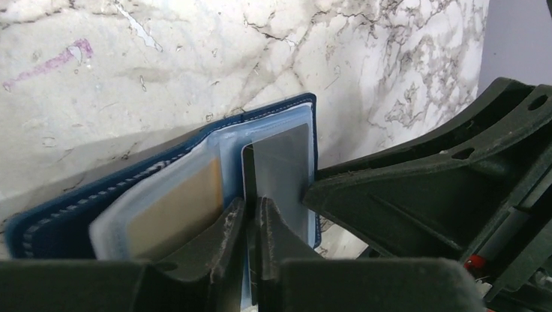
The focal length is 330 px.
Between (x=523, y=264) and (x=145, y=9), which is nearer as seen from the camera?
(x=145, y=9)

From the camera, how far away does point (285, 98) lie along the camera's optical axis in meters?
0.174

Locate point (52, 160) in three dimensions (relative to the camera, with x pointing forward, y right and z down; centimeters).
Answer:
(9.8, -6.9, 0.1)

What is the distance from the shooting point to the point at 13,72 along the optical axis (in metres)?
0.087

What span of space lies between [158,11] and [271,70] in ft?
0.205

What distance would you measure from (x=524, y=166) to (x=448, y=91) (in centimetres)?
29.3

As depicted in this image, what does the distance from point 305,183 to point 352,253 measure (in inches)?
4.85

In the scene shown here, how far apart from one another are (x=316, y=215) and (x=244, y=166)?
0.081 meters

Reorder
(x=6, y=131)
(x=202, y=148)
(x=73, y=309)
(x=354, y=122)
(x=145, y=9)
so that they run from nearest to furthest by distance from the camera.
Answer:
(x=73, y=309)
(x=6, y=131)
(x=145, y=9)
(x=202, y=148)
(x=354, y=122)

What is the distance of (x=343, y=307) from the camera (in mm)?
31

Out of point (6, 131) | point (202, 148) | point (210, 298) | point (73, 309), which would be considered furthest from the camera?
point (202, 148)

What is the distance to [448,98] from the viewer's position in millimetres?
401

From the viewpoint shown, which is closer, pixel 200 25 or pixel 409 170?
pixel 200 25

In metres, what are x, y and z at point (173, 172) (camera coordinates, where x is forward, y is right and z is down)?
(0.124, -0.039, 0.006)

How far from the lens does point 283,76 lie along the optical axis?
170 millimetres

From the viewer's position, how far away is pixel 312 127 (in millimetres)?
183

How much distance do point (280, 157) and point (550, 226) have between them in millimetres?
117

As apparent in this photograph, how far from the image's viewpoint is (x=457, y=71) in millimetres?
409

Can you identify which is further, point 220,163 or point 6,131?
point 220,163

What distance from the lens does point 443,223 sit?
156 mm

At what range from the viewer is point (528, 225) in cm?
14.2

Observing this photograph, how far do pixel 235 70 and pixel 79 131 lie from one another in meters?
0.070

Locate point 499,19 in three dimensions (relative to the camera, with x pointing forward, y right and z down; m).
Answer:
(0.493, 0.334, -0.204)
